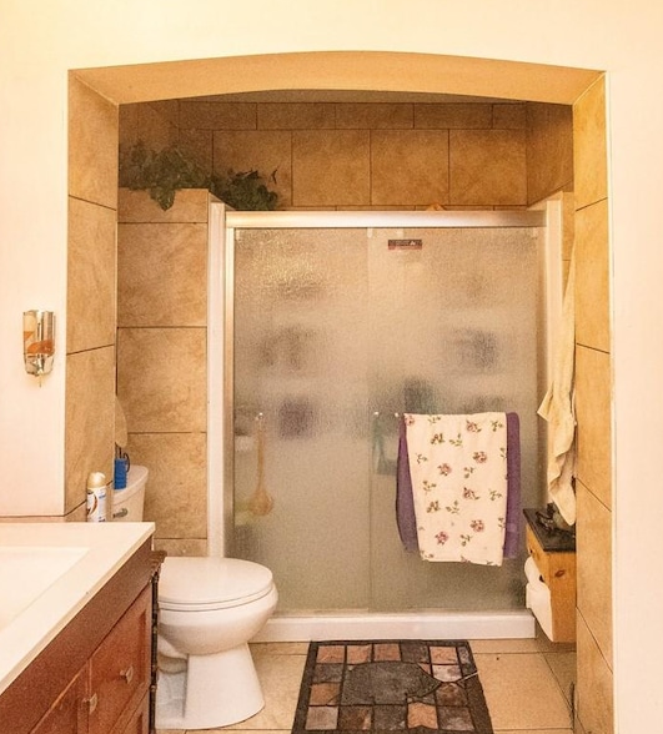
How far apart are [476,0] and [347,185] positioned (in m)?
1.86

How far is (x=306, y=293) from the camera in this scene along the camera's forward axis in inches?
115

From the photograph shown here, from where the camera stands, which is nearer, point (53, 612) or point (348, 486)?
point (53, 612)

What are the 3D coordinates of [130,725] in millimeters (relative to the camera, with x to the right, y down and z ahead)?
(-450, 805, 1572)

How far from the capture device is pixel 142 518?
9.20 feet

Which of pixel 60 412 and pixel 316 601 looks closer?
pixel 60 412

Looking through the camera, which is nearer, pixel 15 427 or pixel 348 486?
pixel 15 427

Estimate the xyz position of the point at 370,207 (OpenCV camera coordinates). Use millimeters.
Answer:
(200, -816, 3679)

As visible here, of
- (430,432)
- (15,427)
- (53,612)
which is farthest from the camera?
(430,432)

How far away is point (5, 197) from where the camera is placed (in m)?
1.87

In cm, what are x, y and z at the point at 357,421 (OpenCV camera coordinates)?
(11, 23, 294)

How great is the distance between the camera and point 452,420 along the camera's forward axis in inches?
112

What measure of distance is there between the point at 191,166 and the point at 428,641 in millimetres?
2161

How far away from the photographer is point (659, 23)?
1837mm

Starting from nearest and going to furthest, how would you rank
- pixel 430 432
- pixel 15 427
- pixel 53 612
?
pixel 53 612
pixel 15 427
pixel 430 432

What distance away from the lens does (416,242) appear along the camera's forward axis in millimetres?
2909

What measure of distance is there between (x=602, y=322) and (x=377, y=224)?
1235 mm

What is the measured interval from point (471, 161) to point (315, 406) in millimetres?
1633

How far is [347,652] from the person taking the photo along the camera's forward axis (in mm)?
2794

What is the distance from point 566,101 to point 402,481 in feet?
4.92

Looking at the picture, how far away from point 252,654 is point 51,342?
160cm

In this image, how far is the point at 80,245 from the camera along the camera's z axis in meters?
1.95

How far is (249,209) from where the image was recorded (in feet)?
10.9
